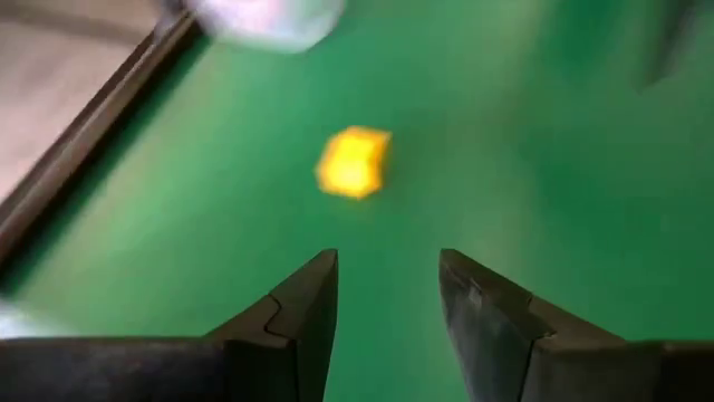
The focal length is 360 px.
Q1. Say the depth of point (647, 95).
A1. About 257 millimetres

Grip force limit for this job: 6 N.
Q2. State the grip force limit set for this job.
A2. 6 N

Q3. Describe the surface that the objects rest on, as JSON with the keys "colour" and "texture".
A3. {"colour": "green", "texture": "smooth"}

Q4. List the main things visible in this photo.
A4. Two dark gripper fingers, a yellow cube, a green surface, a dark edge rail, a blurry whitish object

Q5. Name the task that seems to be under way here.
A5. Probably picking up the yellow cube

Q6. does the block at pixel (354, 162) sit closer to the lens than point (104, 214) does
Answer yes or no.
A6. Yes

